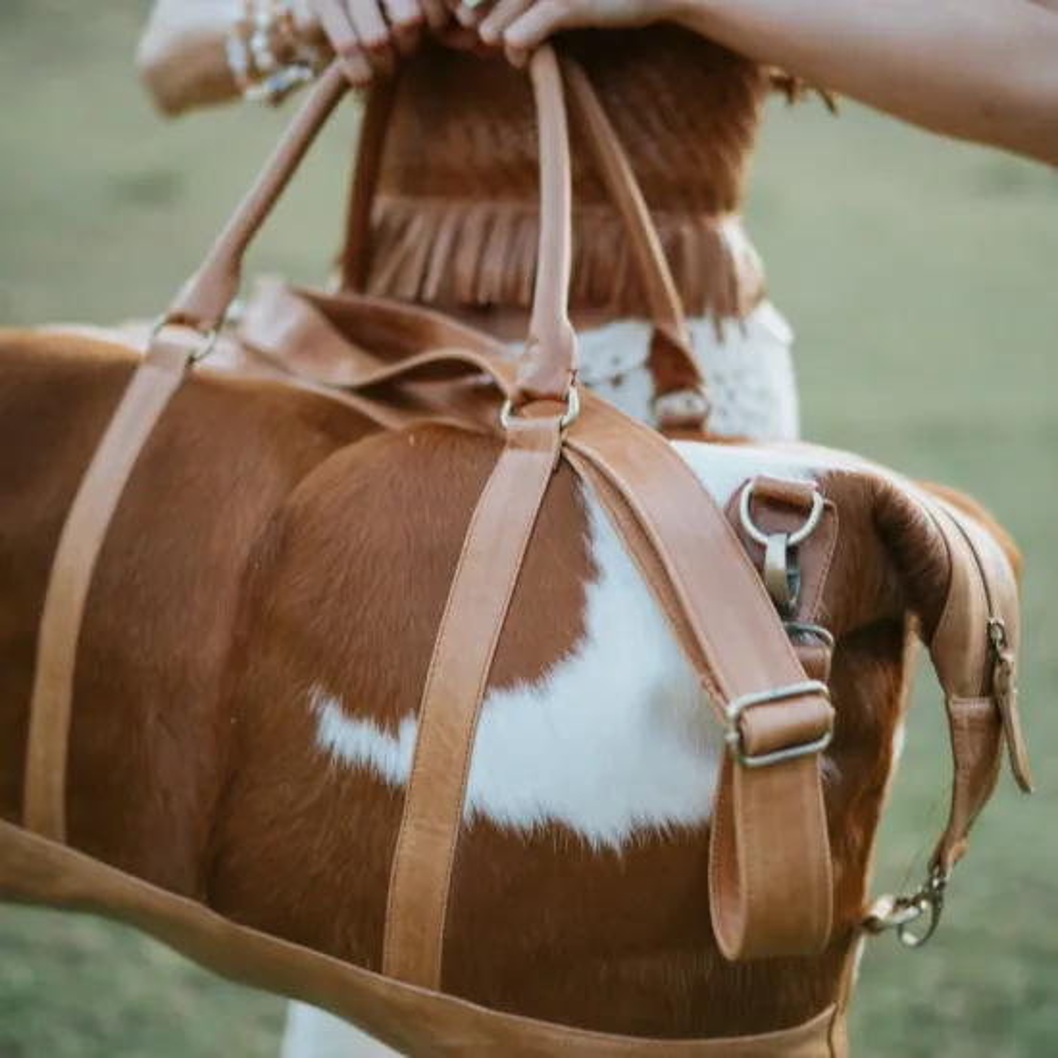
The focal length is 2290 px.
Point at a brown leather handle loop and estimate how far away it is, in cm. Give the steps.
Location: (554, 233)
Edges: (231, 218), (570, 245)
Size in pixels = sqrt((570 - 231)**2 + (245 - 218)**2) = 340 px
Actual size ~ 17.3 cm
Distance = focal length * actual size / size in pixels = 2290 * 17.3 / 340 = 116.5 cm
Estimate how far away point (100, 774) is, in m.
1.155
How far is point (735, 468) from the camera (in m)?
1.070
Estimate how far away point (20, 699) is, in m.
1.167
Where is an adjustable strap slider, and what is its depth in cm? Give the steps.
Location: (780, 724)
Edges: (726, 741), (831, 708)
Size in pixels = sqrt((831 - 726)**2 + (741 - 708)**2) = 110 px
Actual size ~ 4.8 cm
Distance = focal length * actual size / size in pixels = 2290 * 4.8 / 110 = 99.9 cm
